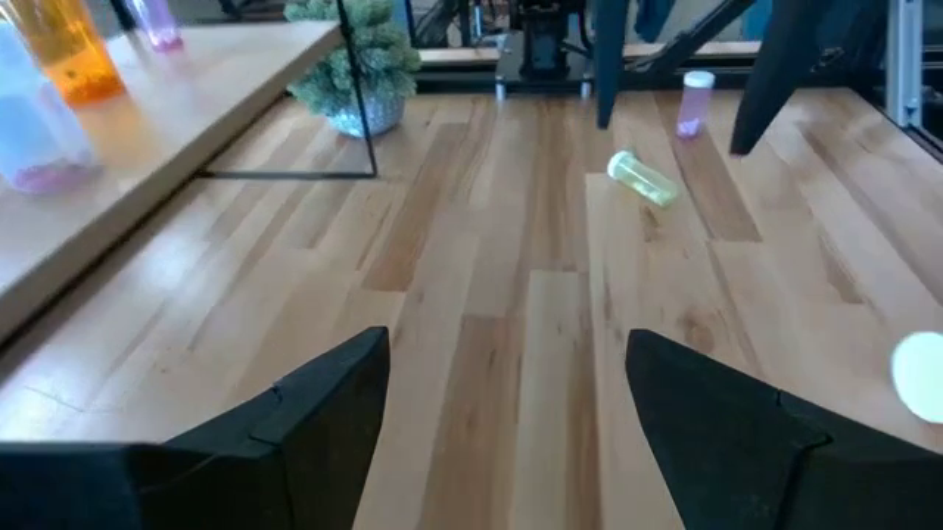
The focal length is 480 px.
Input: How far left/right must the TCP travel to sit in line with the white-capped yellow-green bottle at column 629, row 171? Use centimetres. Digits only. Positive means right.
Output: +12.7
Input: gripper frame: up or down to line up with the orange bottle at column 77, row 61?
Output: up
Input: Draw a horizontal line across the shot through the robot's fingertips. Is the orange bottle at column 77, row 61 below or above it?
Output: above
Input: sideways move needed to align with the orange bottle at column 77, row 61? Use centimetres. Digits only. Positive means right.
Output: -24.2
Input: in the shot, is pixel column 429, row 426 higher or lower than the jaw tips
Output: lower
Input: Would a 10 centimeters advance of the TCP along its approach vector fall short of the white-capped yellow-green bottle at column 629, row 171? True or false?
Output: true
